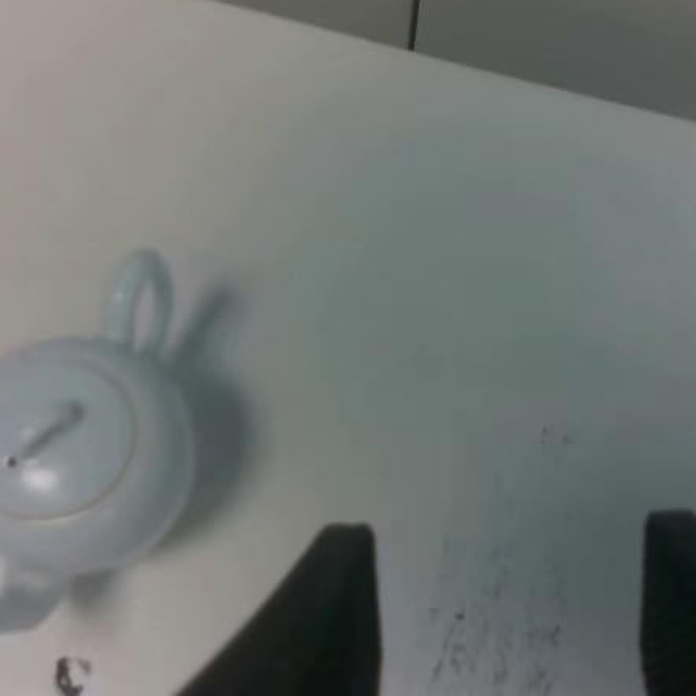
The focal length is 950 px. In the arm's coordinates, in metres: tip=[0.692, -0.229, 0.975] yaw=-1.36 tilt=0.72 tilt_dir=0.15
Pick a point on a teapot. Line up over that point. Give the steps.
Teapot: at (74, 452)
Where the gripper would land: (442, 621)
Gap right in the picture ≈ -0.104 m
Gap up in the picture ≈ 0.043 m
Picture right, in the arm's axes = (cos(yaw), sin(yaw)) = (cos(-1.36), sin(-1.36)) = (0.209, -0.978)
Picture up, in the arm's axes = (-sin(yaw), cos(yaw)) = (0.978, 0.209)
Move = gap right * picture right + gap up * picture up = -0.104 * (0.209, -0.978) + 0.043 * (0.978, 0.209) = (0.020, 0.111) m
New position = tip + move = (0.692, -0.229) + (0.020, 0.111) = (0.712, -0.118) m
Length of the move = sqrt(0.020^2 + 0.111^2) = 0.113 m
Lined up to begin with (within 0.02 m)? 0.113 >= 0.02, so no
